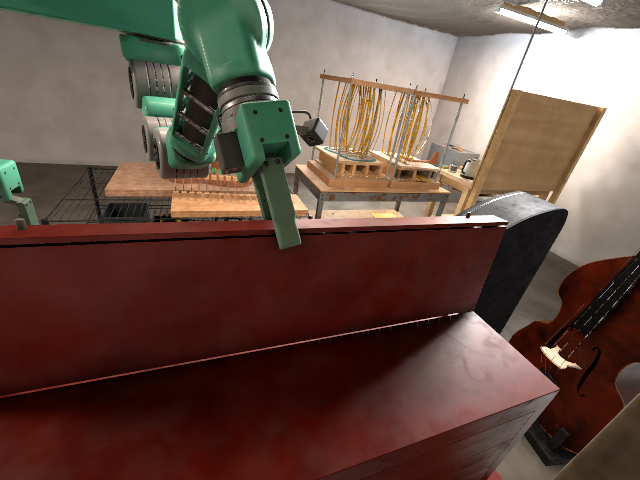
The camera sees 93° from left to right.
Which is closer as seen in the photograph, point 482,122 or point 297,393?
point 297,393

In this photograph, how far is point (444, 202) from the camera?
10.856 feet

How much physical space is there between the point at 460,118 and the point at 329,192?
164.57 inches

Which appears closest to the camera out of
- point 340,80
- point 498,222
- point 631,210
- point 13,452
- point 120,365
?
point 13,452

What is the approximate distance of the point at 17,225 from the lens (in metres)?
0.248

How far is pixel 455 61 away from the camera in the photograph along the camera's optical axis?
560.7cm

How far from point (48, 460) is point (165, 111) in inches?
28.22

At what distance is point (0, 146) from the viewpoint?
4046mm

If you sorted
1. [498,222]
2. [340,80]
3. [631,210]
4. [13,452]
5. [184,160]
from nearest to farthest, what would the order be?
[13,452] < [498,222] < [184,160] < [340,80] < [631,210]

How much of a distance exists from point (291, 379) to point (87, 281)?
9.02 inches

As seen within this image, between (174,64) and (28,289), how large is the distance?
71.3 cm

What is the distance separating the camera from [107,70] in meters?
4.049

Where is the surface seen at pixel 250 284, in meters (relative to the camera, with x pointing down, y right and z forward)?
(0.049, -0.077, 0.335)

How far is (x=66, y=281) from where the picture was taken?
265 mm

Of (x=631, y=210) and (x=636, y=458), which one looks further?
(x=631, y=210)

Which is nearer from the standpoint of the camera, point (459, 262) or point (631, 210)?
point (459, 262)

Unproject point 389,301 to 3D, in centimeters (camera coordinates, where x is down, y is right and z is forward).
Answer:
(8.7, 9.9, 43.0)

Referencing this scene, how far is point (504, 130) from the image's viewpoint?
299.2 centimetres

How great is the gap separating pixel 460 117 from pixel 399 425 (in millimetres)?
6299

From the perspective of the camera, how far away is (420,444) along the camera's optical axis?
0.314 meters

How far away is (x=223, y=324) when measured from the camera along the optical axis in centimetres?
34.4

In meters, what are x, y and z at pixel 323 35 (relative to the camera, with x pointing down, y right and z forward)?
(-3.208, 0.055, 4.746)

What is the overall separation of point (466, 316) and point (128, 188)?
1725 millimetres
